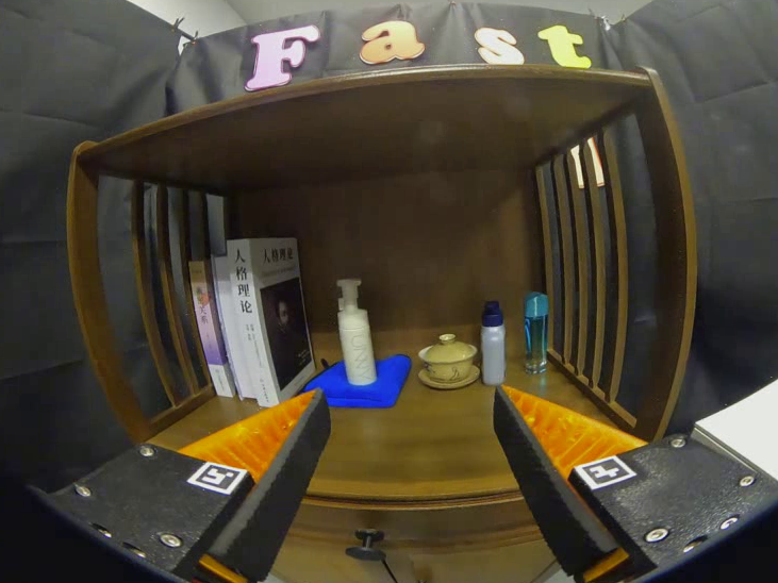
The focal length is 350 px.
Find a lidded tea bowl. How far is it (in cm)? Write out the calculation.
Position in the image: (448, 361)
Edge pixels: (421, 362), (475, 362)
Size in pixels = 475 - 421 = 54 px
True size ≈ 7.1 cm
Distance from the camera = focal length × true size / size in pixels = 350 × 7.1 / 54 = 46.0 cm
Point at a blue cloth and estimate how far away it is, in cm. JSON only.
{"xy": [367, 396], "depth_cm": 41.6}
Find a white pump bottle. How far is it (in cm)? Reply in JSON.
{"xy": [354, 338], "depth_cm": 45.7}
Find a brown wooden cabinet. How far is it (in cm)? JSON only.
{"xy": [396, 115], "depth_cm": 27.9}
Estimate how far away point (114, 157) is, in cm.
25.4
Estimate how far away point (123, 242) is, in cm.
73.0
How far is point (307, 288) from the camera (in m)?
0.568
